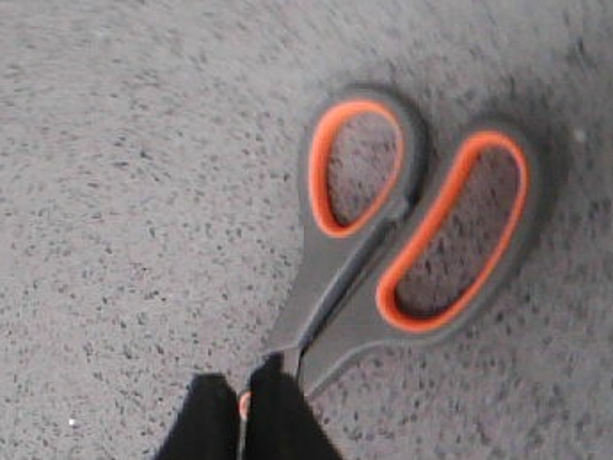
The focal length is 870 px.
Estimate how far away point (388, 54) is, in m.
0.275
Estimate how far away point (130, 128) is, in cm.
32.1
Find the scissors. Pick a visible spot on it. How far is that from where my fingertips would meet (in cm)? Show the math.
Where the fingertips would meet: pixel (239, 439), depth ≈ 11.6 cm
Scissors: pixel (342, 309), depth ≈ 26.9 cm
Ahead = object depth - fingertip depth = 26.9 - 11.6 = 15.3 cm
Right of the fingertips ≈ 3.1 cm
Down from the fingertips ≈ 0.4 cm
Distance = sqrt(ahead^2 + right^2 + down^2) = sqrt(15.3^2 + 3.1^2 + 0.4^2) = 15.6 cm
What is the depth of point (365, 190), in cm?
27.7
